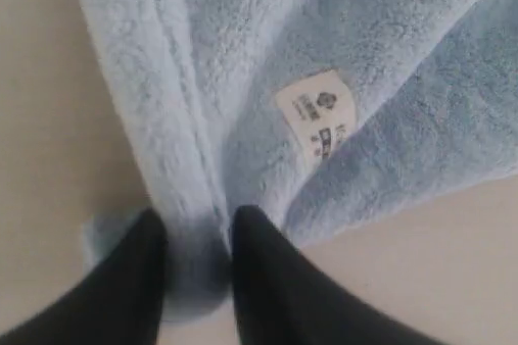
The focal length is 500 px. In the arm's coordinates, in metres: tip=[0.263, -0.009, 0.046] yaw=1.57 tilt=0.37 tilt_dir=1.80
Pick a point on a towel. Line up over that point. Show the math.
Towel: pixel (316, 67)
Spot straight below the gripper: (204, 265)
Error right in the picture ≈ 0.052 m
Error up in the picture ≈ 0.040 m
Picture right, in the arm's axes = (cos(yaw), sin(yaw)) = (cos(1.57), sin(1.57)) = (0.001, 1.000)
Picture up, in the arm's axes = (-sin(yaw), cos(yaw)) = (-1.000, 0.001)
Move = error right × picture right + error up × picture up = 0.052 × (0.001, 1.000) + 0.040 × (-1.000, 0.001) = (-0.040, 0.052) m
Target = tip + move = (0.263, -0.009) + (-0.040, 0.052) = (0.223, 0.043) m
Length of the move = √((-0.040)² + 0.052²) = 0.066 m
Lined up already (within 0.02 m)? 0.066 ≥ 0.02, so no
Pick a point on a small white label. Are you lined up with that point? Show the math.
Small white label: pixel (318, 106)
Spot straight below the gripper: (204, 265)
Error right in the picture ≈ 0.050 m
Error up in the picture ≈ 0.029 m
Picture right, in the arm's axes = (cos(yaw), sin(yaw)) = (cos(1.57), sin(1.57)) = (0.001, 1.000)
Picture up, in the arm's axes = (-sin(yaw), cos(yaw)) = (-1.000, 0.001)
Move = error right × picture right + error up × picture up = 0.050 × (0.001, 1.000) + 0.029 × (-1.000, 0.001) = (-0.029, 0.050) m
Target = tip + move = (0.263, -0.009) + (-0.029, 0.050) = (0.234, 0.041) m
Length of the move = √((-0.029)² + 0.050²) = 0.058 m
Lined up (within 0.02 m)? 0.058 ≥ 0.02, so no
